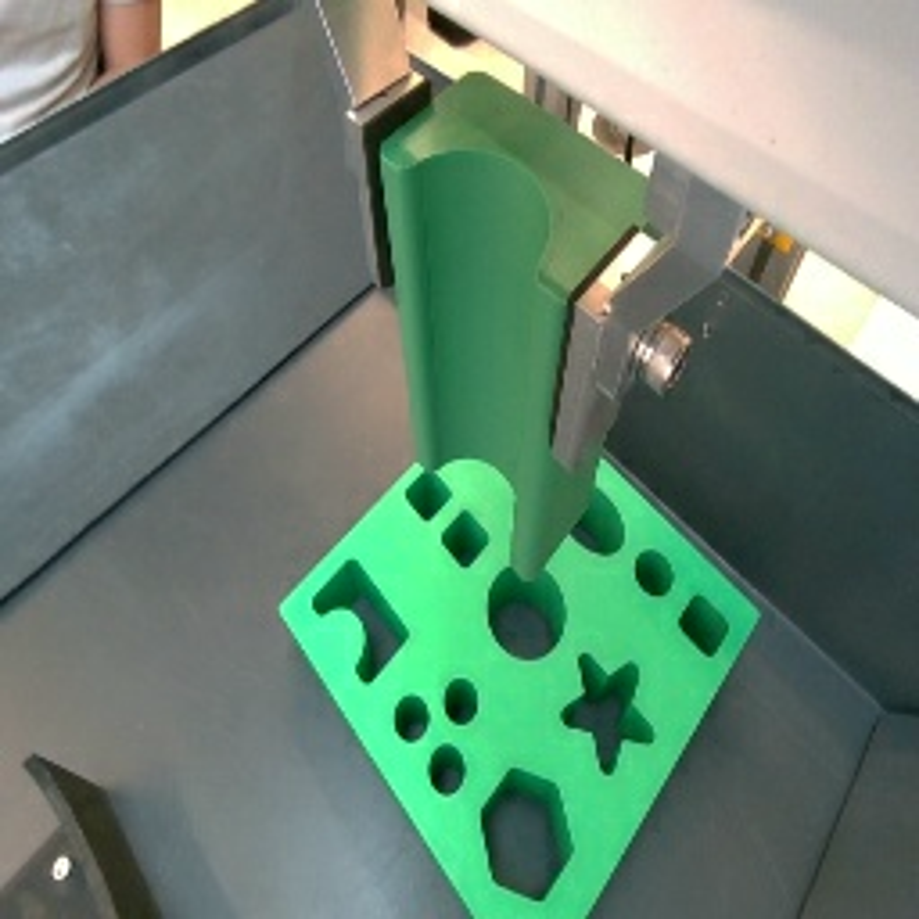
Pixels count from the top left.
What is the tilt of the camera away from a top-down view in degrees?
34°.
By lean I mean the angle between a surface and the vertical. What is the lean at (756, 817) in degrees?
90°.
